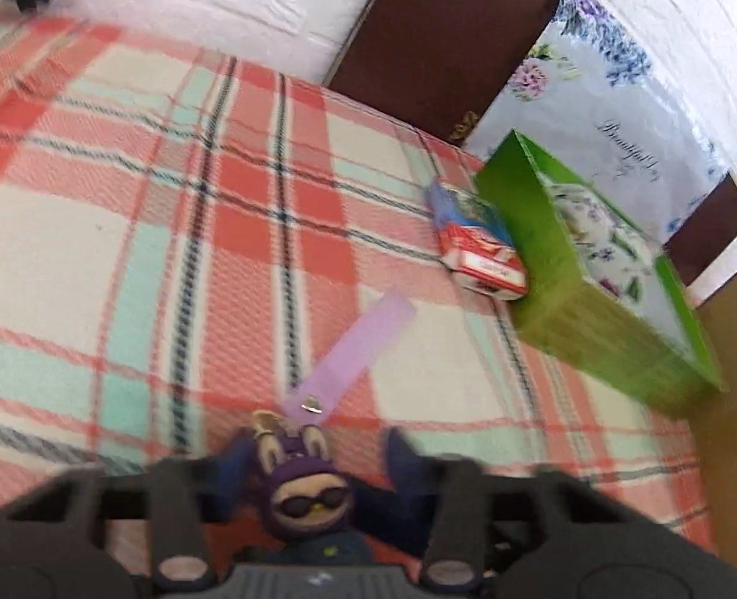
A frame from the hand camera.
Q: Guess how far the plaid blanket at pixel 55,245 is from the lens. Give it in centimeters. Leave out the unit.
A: 16.2
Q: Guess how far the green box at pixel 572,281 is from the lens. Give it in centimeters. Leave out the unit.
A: 26.7
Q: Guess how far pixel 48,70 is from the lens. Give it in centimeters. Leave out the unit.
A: 22.7
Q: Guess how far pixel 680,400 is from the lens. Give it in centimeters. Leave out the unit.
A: 35.9
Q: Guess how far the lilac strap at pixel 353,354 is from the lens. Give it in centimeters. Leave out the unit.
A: 21.4
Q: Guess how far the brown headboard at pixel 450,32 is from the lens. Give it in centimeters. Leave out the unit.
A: 40.2
